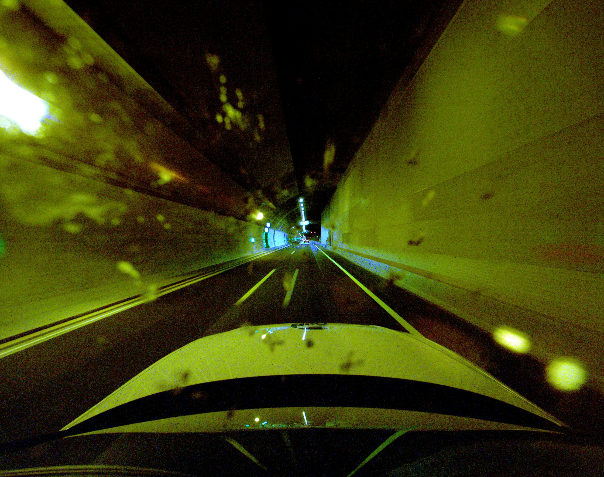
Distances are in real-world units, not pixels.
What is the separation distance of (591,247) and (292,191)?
23.7 meters

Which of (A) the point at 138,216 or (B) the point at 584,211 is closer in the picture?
(B) the point at 584,211

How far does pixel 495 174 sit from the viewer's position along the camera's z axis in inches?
177

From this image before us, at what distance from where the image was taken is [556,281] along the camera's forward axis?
11.0ft

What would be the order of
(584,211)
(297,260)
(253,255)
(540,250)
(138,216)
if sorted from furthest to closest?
(253,255) → (297,260) → (138,216) → (540,250) → (584,211)

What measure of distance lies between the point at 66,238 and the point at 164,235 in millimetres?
3669

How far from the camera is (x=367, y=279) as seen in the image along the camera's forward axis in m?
8.40

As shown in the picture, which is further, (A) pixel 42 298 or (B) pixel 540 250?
(A) pixel 42 298

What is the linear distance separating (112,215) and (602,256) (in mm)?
10104

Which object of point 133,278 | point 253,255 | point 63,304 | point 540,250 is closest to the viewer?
point 540,250

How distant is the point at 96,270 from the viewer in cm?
598

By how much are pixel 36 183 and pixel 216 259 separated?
9.17 m

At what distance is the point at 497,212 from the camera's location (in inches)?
174

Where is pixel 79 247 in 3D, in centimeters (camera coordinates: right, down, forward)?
(-565, 24, 562)

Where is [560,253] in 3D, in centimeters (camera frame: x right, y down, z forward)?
(372, 24, 331)

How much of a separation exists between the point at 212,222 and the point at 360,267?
8837 mm

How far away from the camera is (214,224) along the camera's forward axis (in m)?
13.7

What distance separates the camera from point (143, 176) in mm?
7284

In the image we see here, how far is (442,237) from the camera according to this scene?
6195 mm

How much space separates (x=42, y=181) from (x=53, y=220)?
85cm

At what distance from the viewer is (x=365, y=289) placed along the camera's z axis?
22.2 ft

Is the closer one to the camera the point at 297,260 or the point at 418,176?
the point at 418,176

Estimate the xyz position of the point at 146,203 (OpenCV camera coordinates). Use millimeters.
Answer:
(-5500, -1129, 7792)
